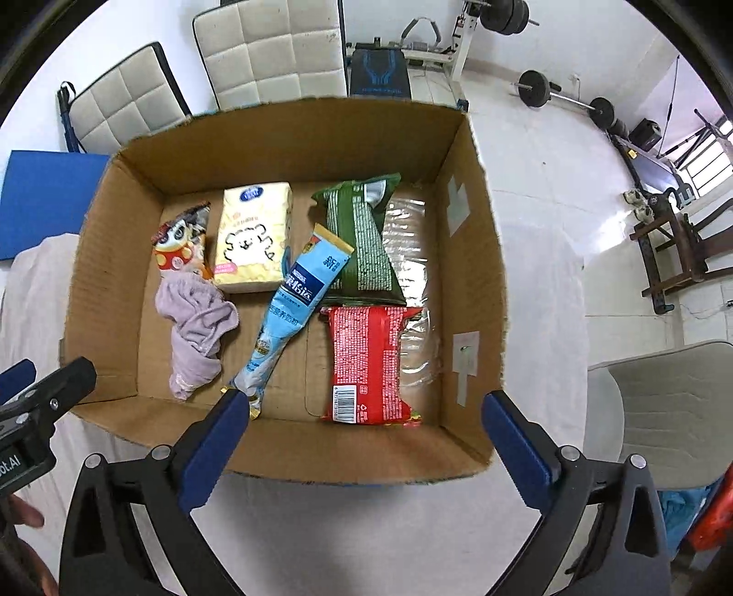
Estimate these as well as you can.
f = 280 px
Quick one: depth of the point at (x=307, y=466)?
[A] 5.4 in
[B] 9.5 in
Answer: A
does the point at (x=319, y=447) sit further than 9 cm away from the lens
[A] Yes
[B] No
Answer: A
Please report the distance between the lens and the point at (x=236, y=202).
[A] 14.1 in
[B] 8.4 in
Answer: B
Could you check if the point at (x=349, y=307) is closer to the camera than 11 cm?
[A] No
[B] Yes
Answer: A
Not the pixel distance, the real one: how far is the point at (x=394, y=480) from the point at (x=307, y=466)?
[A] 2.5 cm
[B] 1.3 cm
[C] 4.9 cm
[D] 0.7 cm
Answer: C
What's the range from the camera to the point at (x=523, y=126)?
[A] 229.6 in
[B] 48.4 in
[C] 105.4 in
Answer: B
